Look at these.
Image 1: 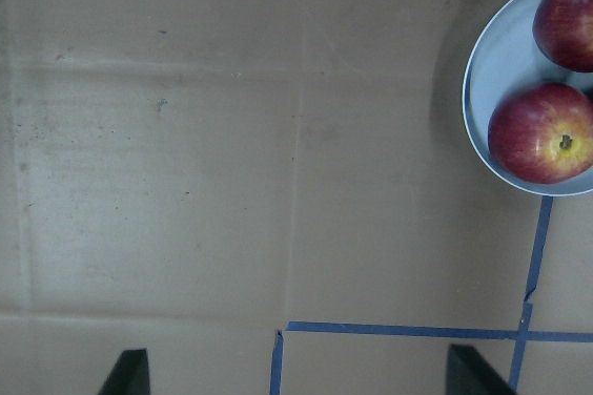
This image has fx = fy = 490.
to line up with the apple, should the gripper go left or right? right
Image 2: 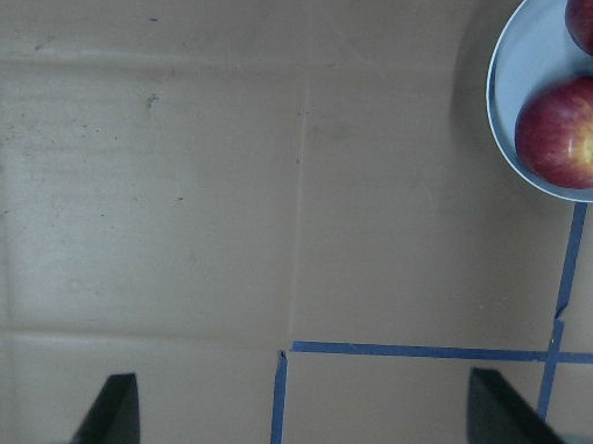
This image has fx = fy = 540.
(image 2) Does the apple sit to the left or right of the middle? right
